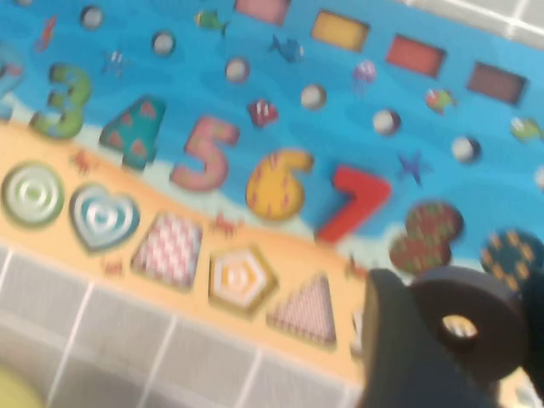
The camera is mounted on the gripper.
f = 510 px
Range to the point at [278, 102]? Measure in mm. 266 mm
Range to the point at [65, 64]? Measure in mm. 284 mm
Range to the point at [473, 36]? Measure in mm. 252 mm
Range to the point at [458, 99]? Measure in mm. 253 mm
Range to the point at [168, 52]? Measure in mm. 274 mm
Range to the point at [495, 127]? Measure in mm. 251 mm
